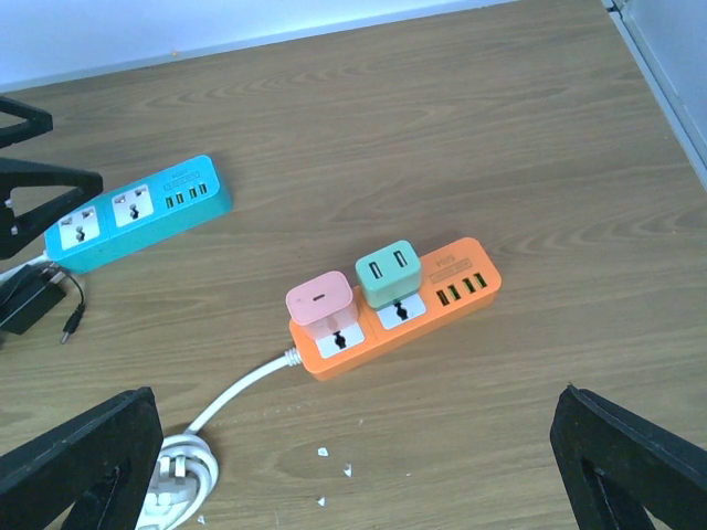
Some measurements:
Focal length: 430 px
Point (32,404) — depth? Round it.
It's 35 cm away.
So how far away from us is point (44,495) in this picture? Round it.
It's 6 cm away.
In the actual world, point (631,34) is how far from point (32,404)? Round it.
About 70 cm.
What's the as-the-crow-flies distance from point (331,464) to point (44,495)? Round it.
Around 27 cm.
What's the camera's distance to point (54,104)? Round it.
I'd say 48 cm.
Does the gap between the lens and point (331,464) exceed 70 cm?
No.
